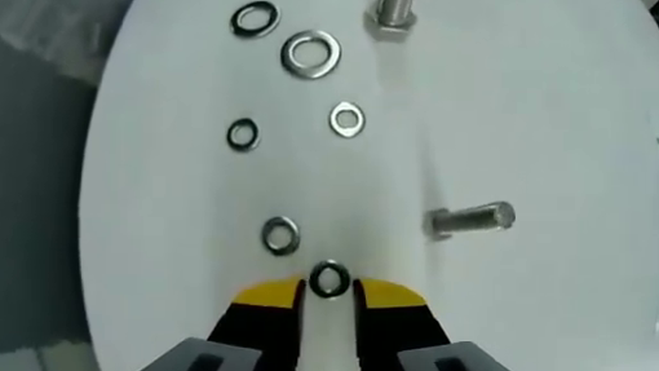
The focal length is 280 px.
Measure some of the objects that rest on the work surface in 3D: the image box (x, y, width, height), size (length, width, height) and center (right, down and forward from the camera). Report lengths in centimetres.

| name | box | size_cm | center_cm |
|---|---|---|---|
| silver metal bolt | [425, 202, 91, 37] | [1.4, 1.1, 6.1] | [5.4, 1.5, 10.3] |

